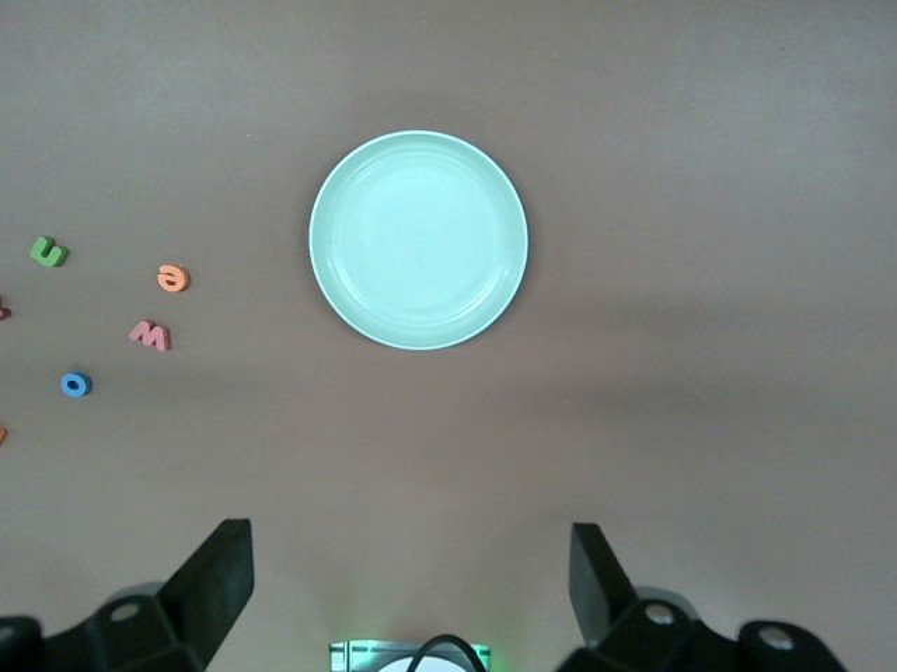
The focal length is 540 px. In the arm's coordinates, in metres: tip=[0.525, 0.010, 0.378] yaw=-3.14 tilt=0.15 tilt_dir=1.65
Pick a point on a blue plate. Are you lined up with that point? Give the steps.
Blue plate: pixel (418, 230)
Going straight down, the gripper lands at: (432, 296)
Gap right in the picture ≈ -0.012 m
Gap up in the picture ≈ 0.063 m
Picture right, in the arm's axes = (cos(yaw), sin(yaw)) = (cos(-3.14), sin(-3.14)) = (-1.000, -0.002)
Picture up, in the arm's axes = (-sin(yaw), cos(yaw)) = (0.002, -1.000)
Move = gap right × picture right + gap up × picture up = -0.012 × (-1.000, -0.002) + 0.063 × (0.002, -1.000) = (0.012, -0.063) m
Target = tip + move = (0.525, 0.010) + (0.012, -0.063) = (0.537, -0.053) m
Length of the move = √(0.012² + (-0.063)²) = 0.064 m
Lined up (within 0.02 m)? 0.064 ≥ 0.02, so no
